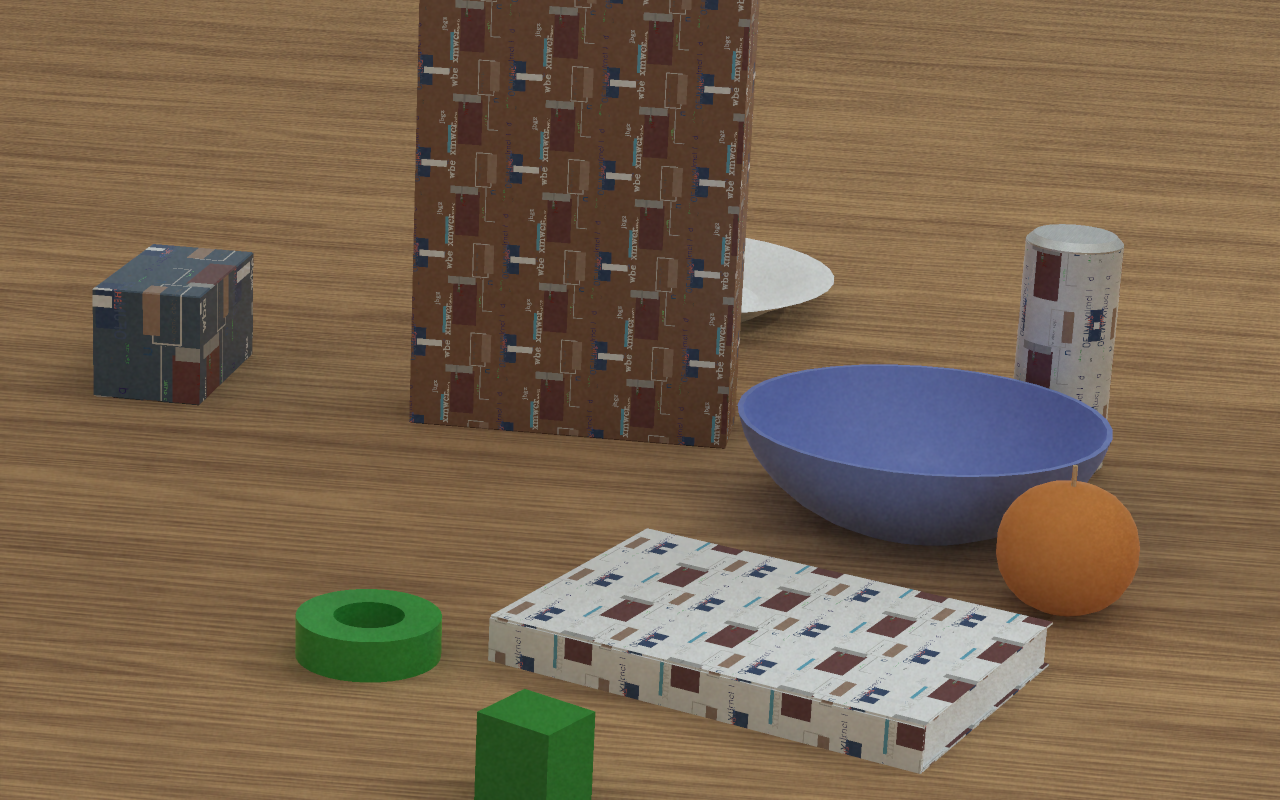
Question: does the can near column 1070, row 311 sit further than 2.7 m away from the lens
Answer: No

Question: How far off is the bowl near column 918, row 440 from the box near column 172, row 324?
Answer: Approximately 0.43 m

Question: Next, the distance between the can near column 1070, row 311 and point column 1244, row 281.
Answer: Approximately 0.53 m

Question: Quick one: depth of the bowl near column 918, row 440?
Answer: Approximately 1.56 m

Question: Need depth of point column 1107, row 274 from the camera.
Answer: Approximately 1.53 m

